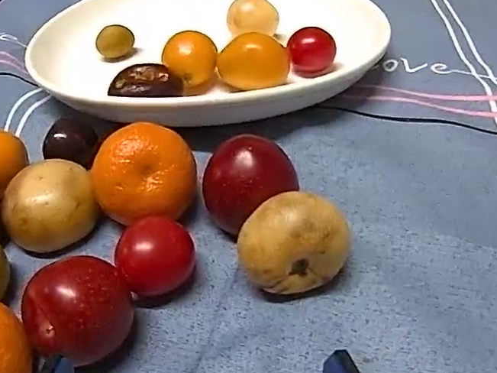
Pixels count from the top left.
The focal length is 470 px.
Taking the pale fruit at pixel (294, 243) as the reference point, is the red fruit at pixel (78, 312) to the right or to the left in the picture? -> left
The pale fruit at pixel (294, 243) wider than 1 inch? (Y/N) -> Y.
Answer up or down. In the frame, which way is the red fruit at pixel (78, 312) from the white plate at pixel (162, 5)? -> down
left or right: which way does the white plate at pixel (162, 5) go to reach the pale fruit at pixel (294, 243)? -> right
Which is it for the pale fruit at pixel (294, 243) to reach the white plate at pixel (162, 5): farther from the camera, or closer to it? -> farther
